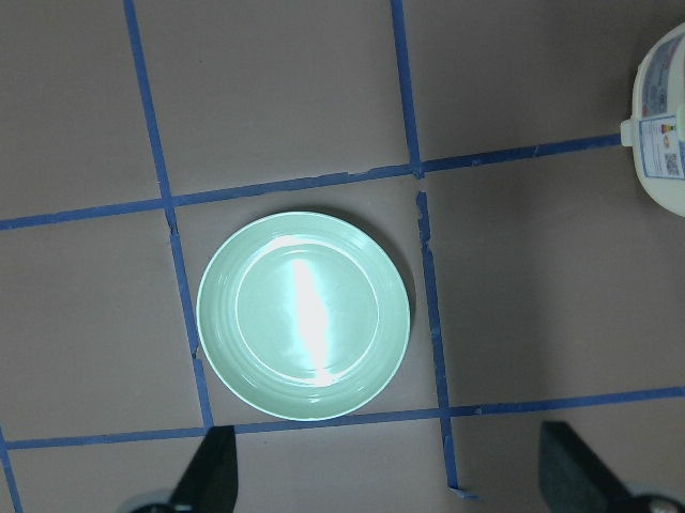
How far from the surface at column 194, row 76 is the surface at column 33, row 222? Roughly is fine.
about 22 centimetres
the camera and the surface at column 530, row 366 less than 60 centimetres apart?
yes
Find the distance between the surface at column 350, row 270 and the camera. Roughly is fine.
about 47 centimetres
